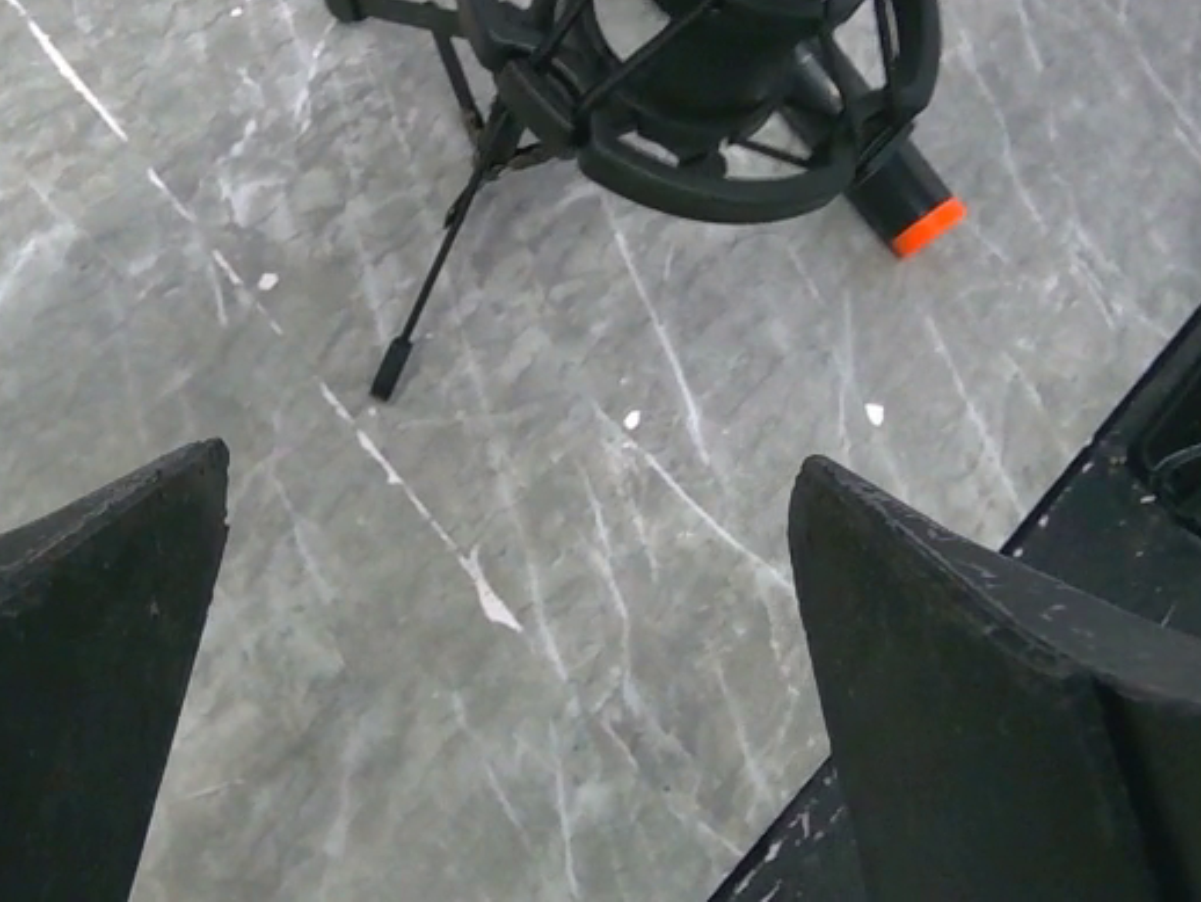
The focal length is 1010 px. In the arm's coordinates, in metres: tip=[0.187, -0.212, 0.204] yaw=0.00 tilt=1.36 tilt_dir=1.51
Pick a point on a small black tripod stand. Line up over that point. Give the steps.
Small black tripod stand: pixel (355, 3)
Spot straight below the gripper: (355, 669)
Error right in the image ≈ -0.026 m
Error up in the image ≈ 0.257 m
Image right, in the arm's axes = (cos(yaw), sin(yaw)) = (cos(0.00), sin(0.00)) = (1.000, 0.000)
Image up, in the arm's axes = (-sin(yaw), cos(yaw)) = (0.000, 1.000)
Move = error right · image right + error up · image up = -0.026 · (1.000, 0.000) + 0.257 · (0.000, 1.000) = (-0.026, 0.257) m
New position = tip + move = (0.187, -0.212) + (-0.026, 0.257) = (0.161, 0.045) m
Length of the move = √((-0.026)² + 0.257²) = 0.258 m
Lined up before moving (within 0.02 m)? 0.258 ≥ 0.02, so no
